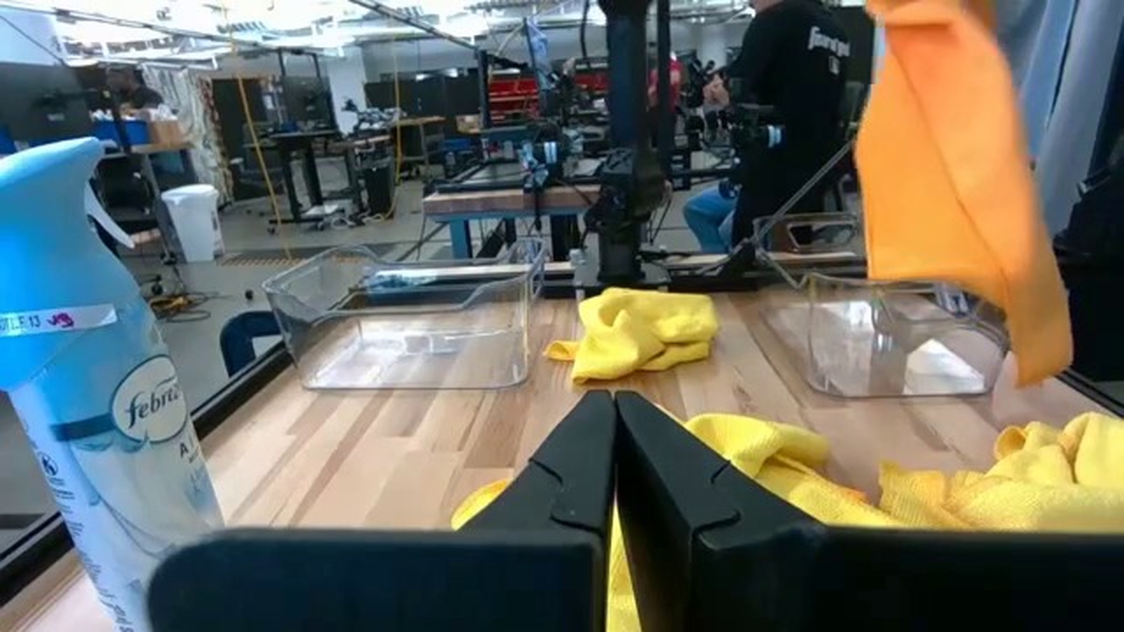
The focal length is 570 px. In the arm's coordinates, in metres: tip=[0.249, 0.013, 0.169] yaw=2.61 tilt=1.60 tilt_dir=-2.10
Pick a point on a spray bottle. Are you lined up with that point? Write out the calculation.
Spray bottle: pixel (88, 371)
Going straight down, the gripper lands: below the image
Error right in the image ≈ -0.214 m
Error up in the image ≈ 0.120 m
Image right, in the arm's axes = (cos(yaw), sin(yaw)) = (cos(2.61), sin(2.61)) = (-0.862, 0.507)
Image up, in the arm's axes = (-sin(yaw), cos(yaw)) = (-0.507, -0.862)
Move = error right · image right + error up · image up = -0.214 · (-0.862, 0.507) + 0.120 · (-0.507, -0.862) = (0.124, -0.212) m
New position = tip + move = (0.249, 0.013) + (0.124, -0.212) = (0.373, -0.199) m
Distance to move = √(0.124² + (-0.212)²) = 0.246 m
Lined up (within 0.02 m)? 0.246 ≥ 0.02, so no
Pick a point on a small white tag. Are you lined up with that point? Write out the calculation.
Small white tag: pixel (48, 322)
Going straight down, the gripper lands: below the image
Error right in the image ≈ -0.220 m
Error up in the image ≈ 0.116 m
Image right, in the arm's axes = (cos(yaw), sin(yaw)) = (cos(2.61), sin(2.61)) = (-0.862, 0.507)
Image up, in the arm's axes = (-sin(yaw), cos(yaw)) = (-0.507, -0.862)
Move = error right · image right + error up · image up = -0.220 · (-0.862, 0.507) + 0.116 · (-0.507, -0.862) = (0.131, -0.212) m
New position = tip + move = (0.249, 0.013) + (0.131, -0.212) = (0.380, -0.199) m
Distance to move = √(0.131² + (-0.212)²) = 0.249 m
Lined up (within 0.02 m)? 0.249 ≥ 0.02, so no
